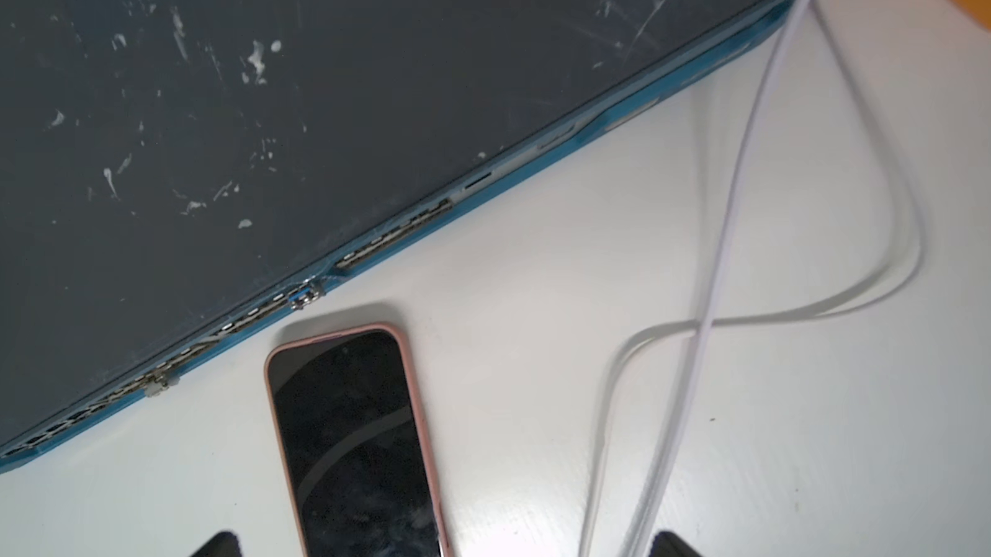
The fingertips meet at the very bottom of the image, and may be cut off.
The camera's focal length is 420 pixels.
Determine how far the end effector tips are from the phone. [cm]
Approx. 12.3 centimeters.
